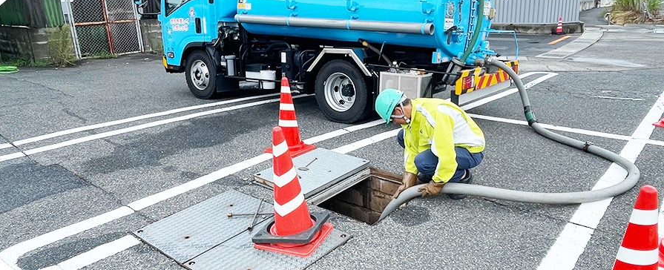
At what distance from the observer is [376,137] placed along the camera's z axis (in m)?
5.89

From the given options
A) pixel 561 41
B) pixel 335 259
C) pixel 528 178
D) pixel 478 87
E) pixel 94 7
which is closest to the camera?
pixel 335 259

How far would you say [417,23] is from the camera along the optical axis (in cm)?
560

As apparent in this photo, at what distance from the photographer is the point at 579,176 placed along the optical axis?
14.5ft

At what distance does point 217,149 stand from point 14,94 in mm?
5927

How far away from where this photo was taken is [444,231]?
3.40 meters

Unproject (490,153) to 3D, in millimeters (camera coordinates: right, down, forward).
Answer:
(1812, 208, 5179)

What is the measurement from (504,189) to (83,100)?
7.71 m

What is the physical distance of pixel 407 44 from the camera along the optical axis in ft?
19.7

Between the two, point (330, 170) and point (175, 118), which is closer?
point (330, 170)

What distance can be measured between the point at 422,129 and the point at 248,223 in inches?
63.6

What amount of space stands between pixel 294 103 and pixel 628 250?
6.15 meters

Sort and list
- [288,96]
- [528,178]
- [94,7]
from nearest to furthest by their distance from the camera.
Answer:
[528,178] → [288,96] → [94,7]

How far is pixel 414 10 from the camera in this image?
5.62m

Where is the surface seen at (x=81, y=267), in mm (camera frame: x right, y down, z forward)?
(-1663, 882, 3141)

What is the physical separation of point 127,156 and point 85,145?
0.83 m

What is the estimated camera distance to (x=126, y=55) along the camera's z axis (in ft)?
50.0

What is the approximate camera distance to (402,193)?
3.89 m

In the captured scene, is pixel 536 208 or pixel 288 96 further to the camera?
pixel 288 96

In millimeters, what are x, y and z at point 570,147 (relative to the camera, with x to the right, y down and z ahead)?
(2784, 152, 5225)

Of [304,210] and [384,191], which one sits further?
[384,191]

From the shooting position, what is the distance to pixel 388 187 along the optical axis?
182 inches

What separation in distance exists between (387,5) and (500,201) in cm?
304
